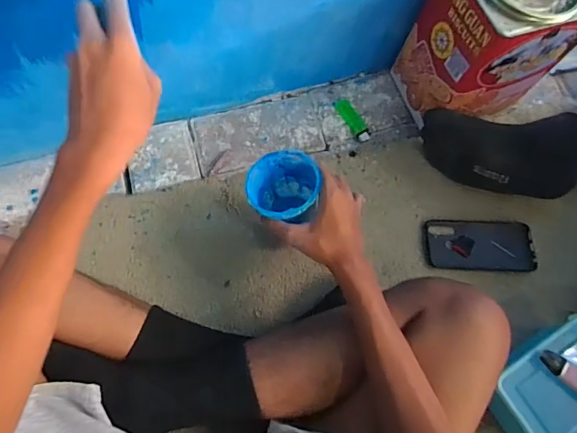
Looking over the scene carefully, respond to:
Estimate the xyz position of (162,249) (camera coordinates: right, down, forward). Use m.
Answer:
(-0.187, 0.047, 0.638)

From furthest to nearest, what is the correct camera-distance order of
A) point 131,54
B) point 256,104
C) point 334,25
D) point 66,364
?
point 256,104 > point 334,25 > point 66,364 > point 131,54

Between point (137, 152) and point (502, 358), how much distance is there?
581 millimetres

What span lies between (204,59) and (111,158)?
326mm

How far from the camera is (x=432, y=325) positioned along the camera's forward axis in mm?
497

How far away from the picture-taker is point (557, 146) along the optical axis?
0.700m

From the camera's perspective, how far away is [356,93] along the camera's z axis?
2.502ft

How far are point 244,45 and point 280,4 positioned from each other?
0.082 metres

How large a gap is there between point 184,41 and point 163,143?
19.1 centimetres

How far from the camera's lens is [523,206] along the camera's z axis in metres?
0.711

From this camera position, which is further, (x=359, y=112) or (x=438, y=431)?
(x=359, y=112)

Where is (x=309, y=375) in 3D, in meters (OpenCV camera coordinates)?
(0.022, 0.174, 0.494)

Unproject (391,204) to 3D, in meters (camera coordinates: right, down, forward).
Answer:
(0.164, -0.022, 0.706)

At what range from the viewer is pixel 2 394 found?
0.321 metres

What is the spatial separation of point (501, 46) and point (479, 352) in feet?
1.196

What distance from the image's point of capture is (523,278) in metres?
0.687

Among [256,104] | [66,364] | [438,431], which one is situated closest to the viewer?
[438,431]

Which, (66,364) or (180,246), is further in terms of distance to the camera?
(180,246)

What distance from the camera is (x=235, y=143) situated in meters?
0.715

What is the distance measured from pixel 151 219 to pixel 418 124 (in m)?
0.454

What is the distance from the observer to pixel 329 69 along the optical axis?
73.8 cm

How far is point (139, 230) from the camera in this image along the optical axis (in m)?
0.643

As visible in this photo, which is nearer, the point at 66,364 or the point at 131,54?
the point at 131,54
